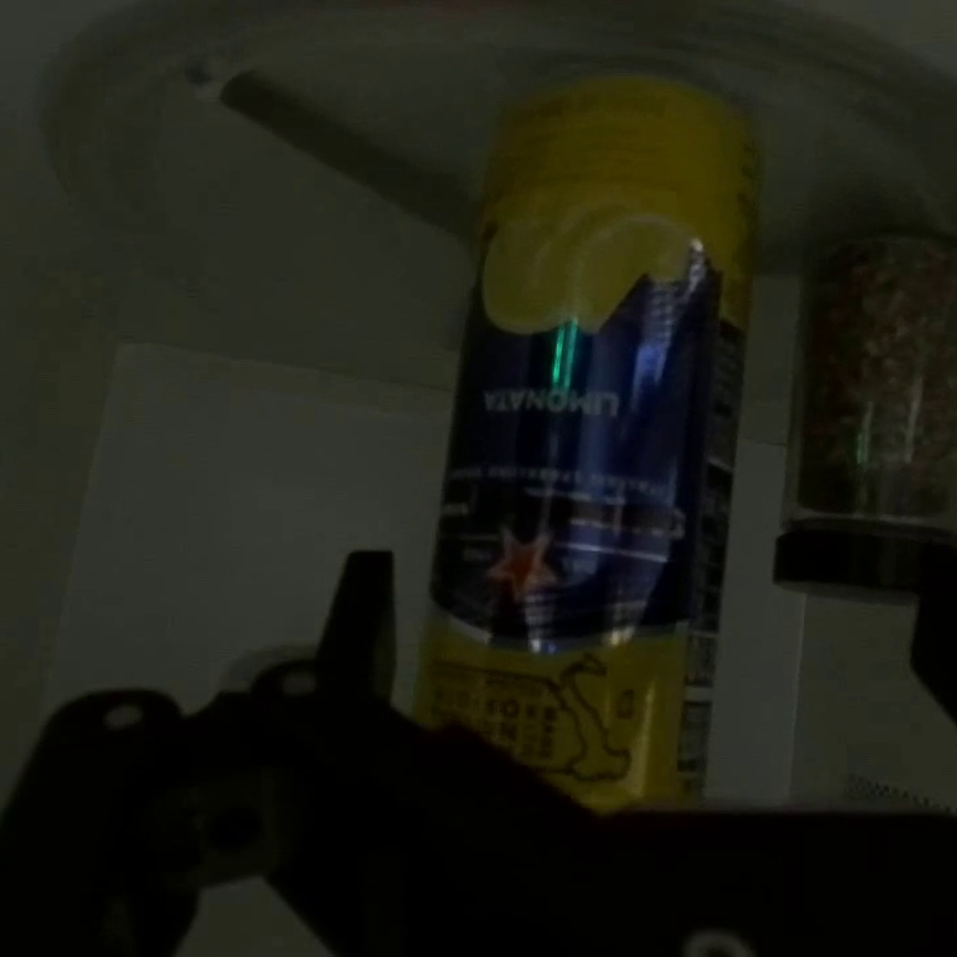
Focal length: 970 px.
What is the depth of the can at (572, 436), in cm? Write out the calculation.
Physical span ≈ 5.4 cm
Endpoints: (452, 421), (733, 456)
Span in the image = √((733 - 452)² + (456 - 421)²) = 283 px
Distance from the camera = focal length · physical span / span in the image = 970 · 5.4 / 283 = 18.5 cm
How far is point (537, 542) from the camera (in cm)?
16.9
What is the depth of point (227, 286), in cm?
35.4
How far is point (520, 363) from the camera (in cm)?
17.7
